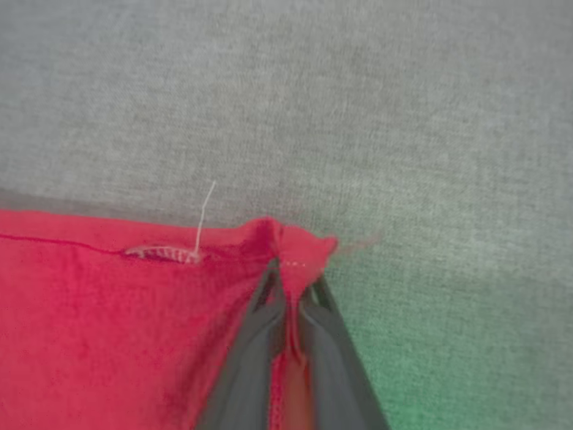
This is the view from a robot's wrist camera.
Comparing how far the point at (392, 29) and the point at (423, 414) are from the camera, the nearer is the point at (423, 414).
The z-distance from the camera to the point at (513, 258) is 11.0 cm.
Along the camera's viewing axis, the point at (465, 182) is 11.5 cm out.
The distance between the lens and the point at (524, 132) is 11.9 cm.
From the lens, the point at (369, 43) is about 12.6 cm away.
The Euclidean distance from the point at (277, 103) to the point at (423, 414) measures 12.4 cm.
